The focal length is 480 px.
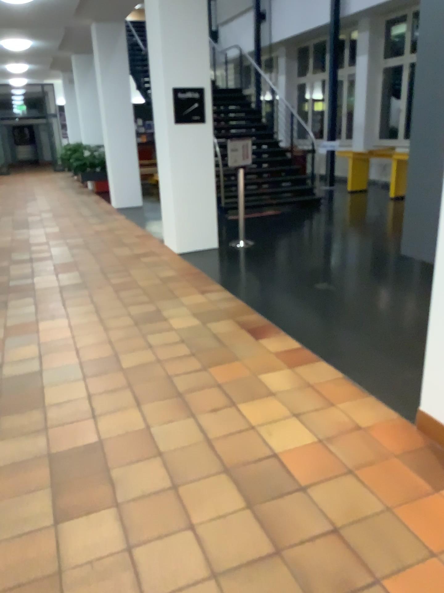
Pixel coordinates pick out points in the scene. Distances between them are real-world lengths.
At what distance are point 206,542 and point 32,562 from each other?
2.11ft

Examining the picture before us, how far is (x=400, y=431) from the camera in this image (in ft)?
7.96

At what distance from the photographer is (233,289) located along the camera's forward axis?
4738 mm

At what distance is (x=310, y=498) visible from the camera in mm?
2023

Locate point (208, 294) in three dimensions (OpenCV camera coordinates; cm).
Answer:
(-12, 4, 461)

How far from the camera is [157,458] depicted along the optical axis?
232 cm

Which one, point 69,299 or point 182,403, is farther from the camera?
point 69,299

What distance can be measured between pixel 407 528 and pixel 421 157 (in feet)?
5.10

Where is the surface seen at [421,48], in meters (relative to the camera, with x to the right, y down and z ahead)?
(0.87, -1.05, 2.11)

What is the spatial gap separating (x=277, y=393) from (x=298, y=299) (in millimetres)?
1663

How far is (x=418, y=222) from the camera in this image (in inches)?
88.9

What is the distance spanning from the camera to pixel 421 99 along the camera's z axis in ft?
7.00

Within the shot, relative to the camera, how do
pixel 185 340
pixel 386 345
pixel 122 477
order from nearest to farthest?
pixel 122 477
pixel 386 345
pixel 185 340

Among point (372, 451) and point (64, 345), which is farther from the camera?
point (64, 345)

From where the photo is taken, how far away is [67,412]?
275cm

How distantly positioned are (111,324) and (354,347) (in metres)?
1.94

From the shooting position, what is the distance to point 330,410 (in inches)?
104

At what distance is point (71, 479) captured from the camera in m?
2.20

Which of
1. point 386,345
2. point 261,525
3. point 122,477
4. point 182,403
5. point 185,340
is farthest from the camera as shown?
point 185,340

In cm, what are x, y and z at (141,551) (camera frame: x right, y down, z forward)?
(-30, 98, 181)

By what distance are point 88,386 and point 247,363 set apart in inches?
41.0

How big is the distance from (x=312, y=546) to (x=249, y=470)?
49 centimetres

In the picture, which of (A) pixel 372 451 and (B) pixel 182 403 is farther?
(B) pixel 182 403
